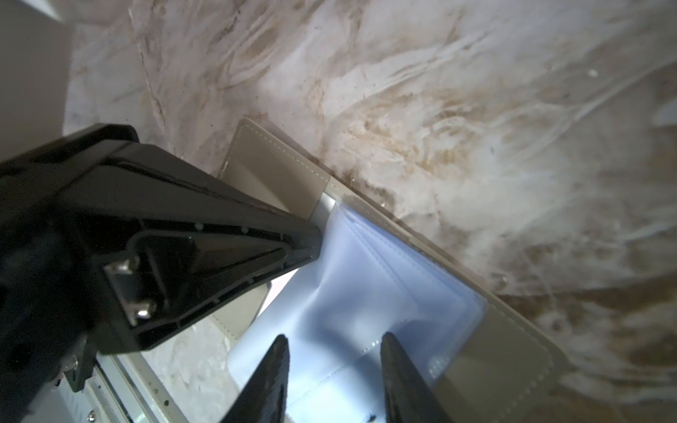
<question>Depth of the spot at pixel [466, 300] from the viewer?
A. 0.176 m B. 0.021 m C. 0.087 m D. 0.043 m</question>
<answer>C. 0.087 m</answer>
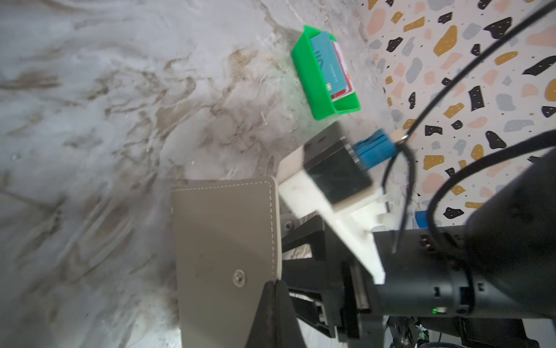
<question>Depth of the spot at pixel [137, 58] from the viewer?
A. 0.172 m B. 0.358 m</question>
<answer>A. 0.172 m</answer>
